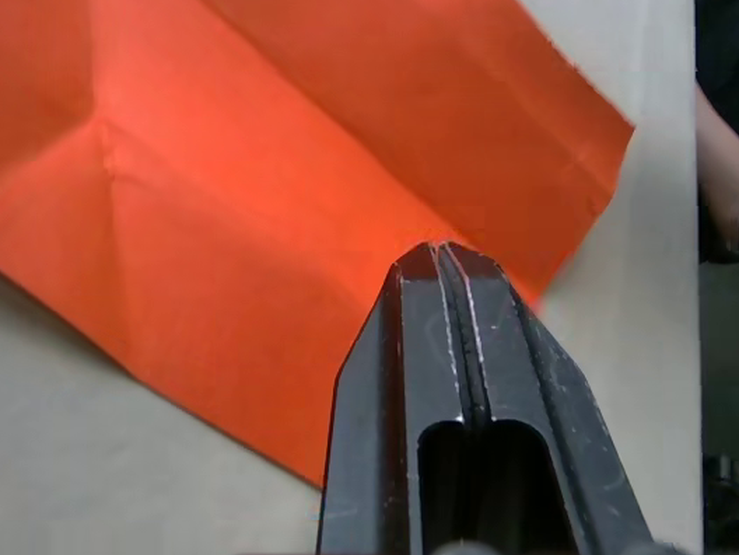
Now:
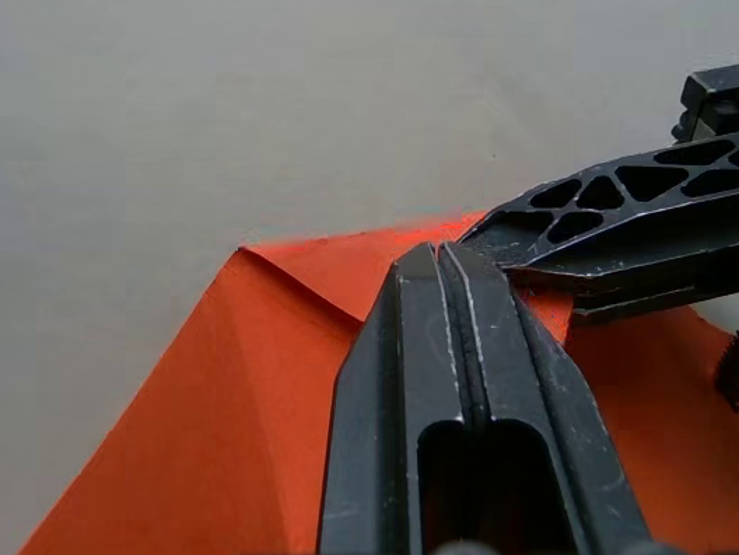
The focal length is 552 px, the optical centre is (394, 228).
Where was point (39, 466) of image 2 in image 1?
out of view
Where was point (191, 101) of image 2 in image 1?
out of view
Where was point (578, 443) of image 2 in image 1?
on the gripper
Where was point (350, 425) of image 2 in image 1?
on the gripper
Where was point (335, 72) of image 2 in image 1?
out of view
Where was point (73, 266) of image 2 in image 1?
out of view
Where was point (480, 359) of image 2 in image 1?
on the gripper
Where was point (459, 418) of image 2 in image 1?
on the gripper
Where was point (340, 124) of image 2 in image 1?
out of view
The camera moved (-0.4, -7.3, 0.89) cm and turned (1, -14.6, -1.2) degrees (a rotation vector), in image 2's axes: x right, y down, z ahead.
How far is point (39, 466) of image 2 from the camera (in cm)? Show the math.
Match in image 1: out of view, so can't triangulate
Estimated depth ≈ 9.1 cm
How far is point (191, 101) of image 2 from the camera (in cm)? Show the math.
Match in image 1: out of view, so can't triangulate
Estimated depth ≈ 13.0 cm
